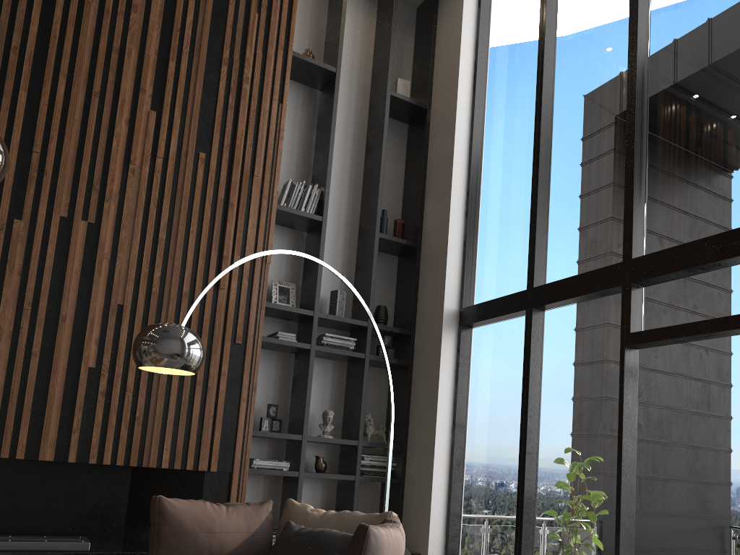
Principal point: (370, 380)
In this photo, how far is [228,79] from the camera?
4855 millimetres

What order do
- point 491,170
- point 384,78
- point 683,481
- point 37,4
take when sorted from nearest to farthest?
point 37,4 < point 491,170 < point 384,78 < point 683,481

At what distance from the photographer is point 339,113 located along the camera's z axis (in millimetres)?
5866

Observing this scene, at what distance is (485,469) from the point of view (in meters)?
4.99

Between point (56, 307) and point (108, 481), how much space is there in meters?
1.32

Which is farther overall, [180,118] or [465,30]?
[465,30]

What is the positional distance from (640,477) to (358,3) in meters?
5.80

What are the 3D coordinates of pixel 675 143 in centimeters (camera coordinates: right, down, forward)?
(186, -144, 384)

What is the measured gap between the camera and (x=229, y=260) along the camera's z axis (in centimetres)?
473

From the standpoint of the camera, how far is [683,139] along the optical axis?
3799mm

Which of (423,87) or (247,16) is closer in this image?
(247,16)

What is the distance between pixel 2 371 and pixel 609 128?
14.1 feet

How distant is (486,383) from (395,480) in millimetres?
1158

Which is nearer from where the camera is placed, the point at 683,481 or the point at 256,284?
the point at 256,284

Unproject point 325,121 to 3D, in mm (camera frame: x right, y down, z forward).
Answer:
(-391, -2275, 5563)

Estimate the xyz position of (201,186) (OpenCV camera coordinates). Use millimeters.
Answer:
(-1246, -1436, 4671)

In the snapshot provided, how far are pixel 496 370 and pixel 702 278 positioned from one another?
1.78 meters

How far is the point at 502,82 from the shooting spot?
5.48 meters

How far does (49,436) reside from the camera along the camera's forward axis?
4.05m

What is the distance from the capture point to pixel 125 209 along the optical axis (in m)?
4.40

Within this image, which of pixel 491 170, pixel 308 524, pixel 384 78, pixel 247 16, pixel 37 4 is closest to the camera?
pixel 308 524

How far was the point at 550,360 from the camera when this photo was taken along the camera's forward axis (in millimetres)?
4529

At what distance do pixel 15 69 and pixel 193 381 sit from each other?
233cm
